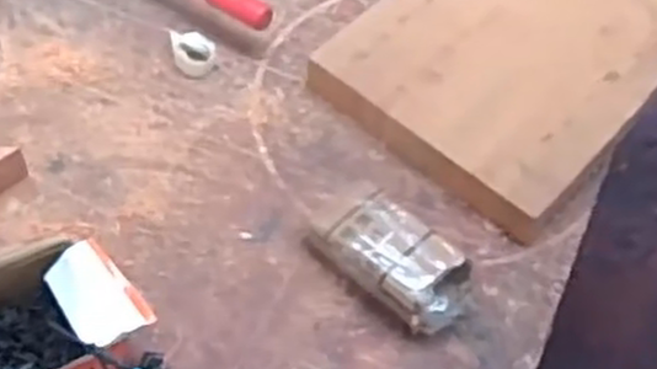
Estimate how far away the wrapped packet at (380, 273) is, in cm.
71.6
